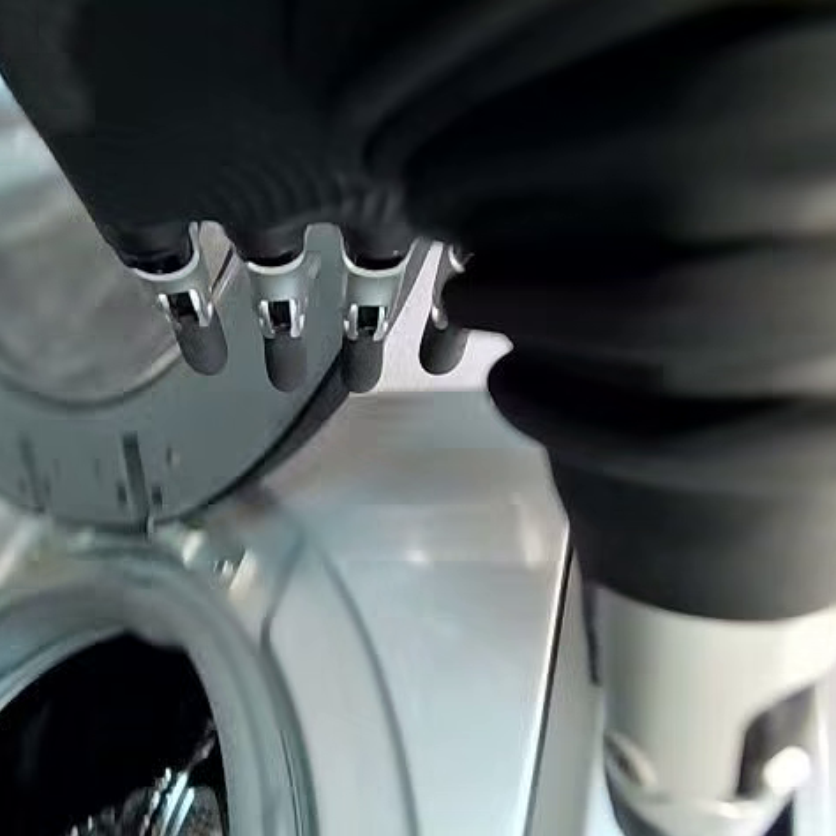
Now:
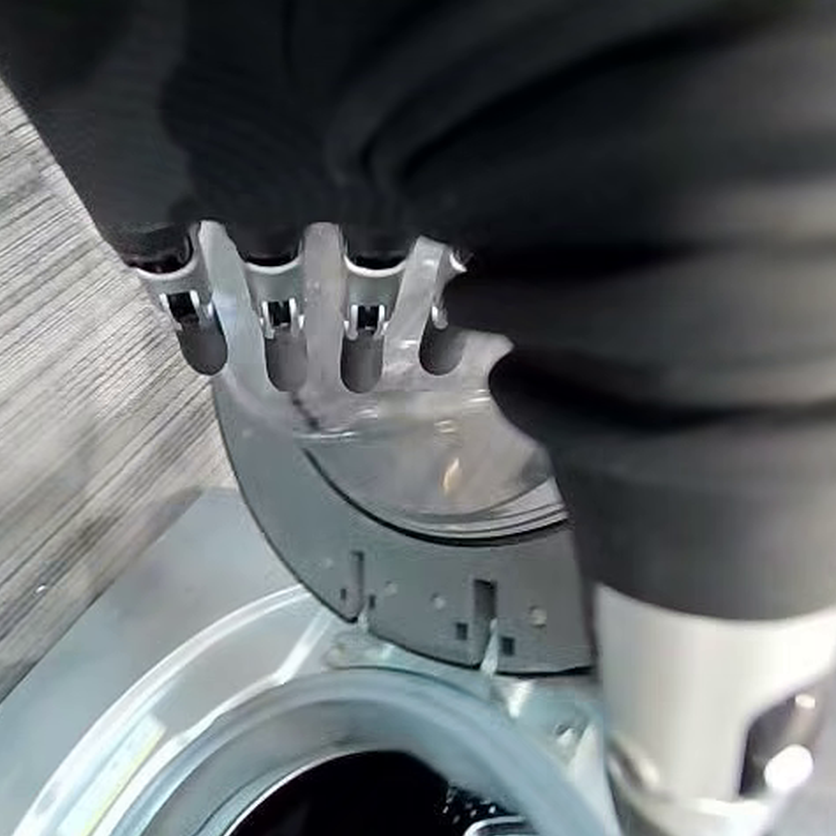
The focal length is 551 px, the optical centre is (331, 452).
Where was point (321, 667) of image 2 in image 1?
[23, 568]
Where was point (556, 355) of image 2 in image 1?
on the gripper
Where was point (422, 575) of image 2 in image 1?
[81, 447]
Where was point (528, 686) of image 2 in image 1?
[201, 533]
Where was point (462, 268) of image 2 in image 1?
on the gripper
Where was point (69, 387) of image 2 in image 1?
out of view
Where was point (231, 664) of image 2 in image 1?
out of view
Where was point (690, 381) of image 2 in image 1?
on the gripper
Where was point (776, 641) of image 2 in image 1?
on the gripper
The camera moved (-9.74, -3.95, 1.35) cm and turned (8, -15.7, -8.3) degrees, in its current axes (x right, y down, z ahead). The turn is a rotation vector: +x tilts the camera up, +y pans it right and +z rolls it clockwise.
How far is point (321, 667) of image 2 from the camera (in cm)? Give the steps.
Match in image 1: (23, 568)
Lens distortion: small
Without the rotation = (23, 568) rotated by (-8, 15.7, 8.3) degrees = (175, 601)
Parallax in x = 175 − 321 = -146 px
Pixels from centre = 175 − 331 = -156 px
Depth = (focal length × move right − pixels from centre × move ahead) / parallax = (551 × (-9.74) − (-156) × 1.35) / (-146) = (-5366.74 − (-210.6)) / (-146) = -5156.14 / (-146) = 35.3 cm
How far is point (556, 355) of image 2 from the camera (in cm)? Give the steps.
Match in image 1: it moves with the camera, so can't triangulate
Estimated depth ≈ 6.2 cm
